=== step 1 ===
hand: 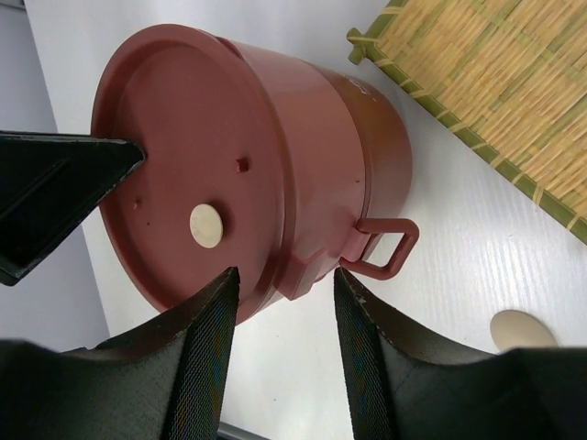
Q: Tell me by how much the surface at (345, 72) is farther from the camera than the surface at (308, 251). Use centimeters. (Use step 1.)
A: 12.9 cm
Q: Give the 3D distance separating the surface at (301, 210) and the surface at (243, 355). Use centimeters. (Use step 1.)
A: 33.8 cm
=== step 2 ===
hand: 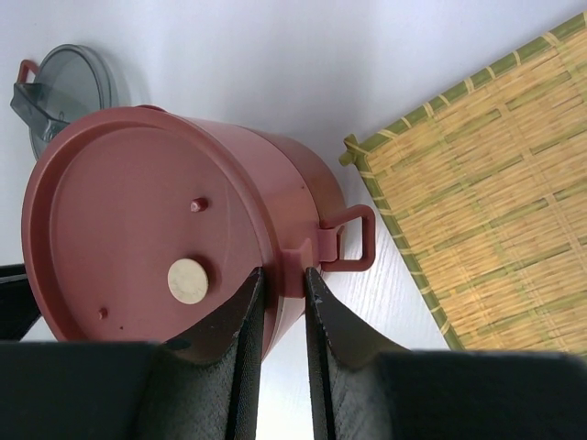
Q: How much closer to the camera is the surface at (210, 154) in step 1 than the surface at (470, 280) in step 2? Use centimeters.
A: 10.0 cm
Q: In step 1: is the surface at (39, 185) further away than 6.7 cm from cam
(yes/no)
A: yes
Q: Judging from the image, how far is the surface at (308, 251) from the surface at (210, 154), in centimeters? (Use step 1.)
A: 6.4 cm
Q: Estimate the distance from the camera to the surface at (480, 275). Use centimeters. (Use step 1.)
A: 25.4 cm
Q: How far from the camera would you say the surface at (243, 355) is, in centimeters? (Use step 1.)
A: 43.2 cm
